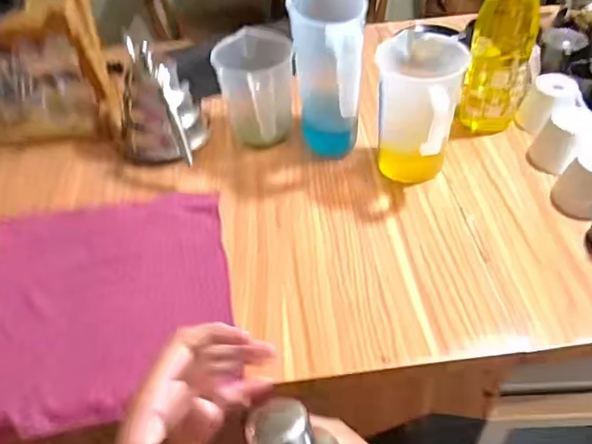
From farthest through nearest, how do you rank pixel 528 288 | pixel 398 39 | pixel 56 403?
1. pixel 398 39
2. pixel 528 288
3. pixel 56 403

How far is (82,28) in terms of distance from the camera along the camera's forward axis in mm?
807

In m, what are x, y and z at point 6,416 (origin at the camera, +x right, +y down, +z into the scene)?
(-0.299, 0.201, 0.549)

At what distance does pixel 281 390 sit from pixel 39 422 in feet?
0.814

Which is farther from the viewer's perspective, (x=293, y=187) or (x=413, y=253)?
(x=293, y=187)

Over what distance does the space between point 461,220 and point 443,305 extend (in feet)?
0.503

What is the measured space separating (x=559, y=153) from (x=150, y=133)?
583mm

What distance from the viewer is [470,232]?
0.706m

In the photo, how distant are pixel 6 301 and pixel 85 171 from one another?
0.256 meters

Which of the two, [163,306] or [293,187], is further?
[293,187]

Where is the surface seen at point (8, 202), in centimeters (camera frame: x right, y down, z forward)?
(-41.4, -2.6, 79.1)

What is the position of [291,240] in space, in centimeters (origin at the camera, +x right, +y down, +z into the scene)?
(-0.5, 2.6, 70.3)

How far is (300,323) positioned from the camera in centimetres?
60.9

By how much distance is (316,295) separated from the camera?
25.08 inches

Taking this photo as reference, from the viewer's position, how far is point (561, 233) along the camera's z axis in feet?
2.271

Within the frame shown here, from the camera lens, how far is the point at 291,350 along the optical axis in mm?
585

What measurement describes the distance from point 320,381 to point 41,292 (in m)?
0.355

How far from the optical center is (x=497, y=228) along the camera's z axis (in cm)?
71.0

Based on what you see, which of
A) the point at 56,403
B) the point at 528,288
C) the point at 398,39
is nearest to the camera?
the point at 56,403

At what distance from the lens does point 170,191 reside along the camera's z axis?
802mm

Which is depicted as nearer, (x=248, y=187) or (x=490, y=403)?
(x=490, y=403)

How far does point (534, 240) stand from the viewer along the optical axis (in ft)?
2.245

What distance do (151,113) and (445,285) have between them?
48.4 centimetres
